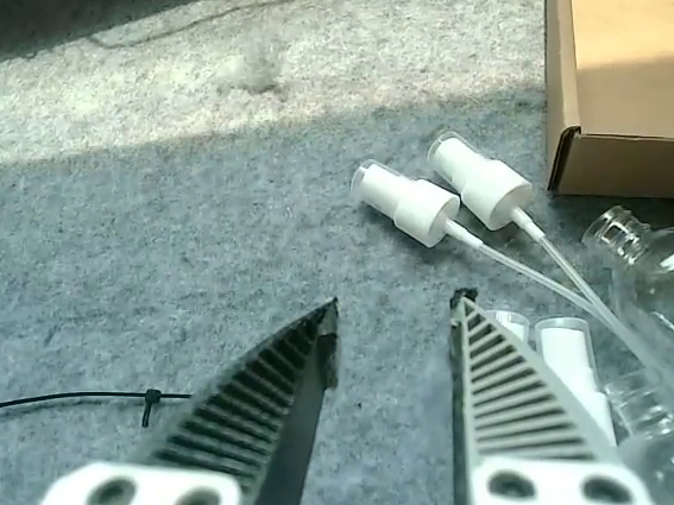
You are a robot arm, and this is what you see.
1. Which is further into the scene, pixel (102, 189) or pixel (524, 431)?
pixel (102, 189)
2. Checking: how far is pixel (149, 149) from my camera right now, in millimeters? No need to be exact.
275 millimeters
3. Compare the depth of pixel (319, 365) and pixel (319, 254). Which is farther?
pixel (319, 254)
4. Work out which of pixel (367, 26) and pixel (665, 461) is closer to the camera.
pixel (665, 461)
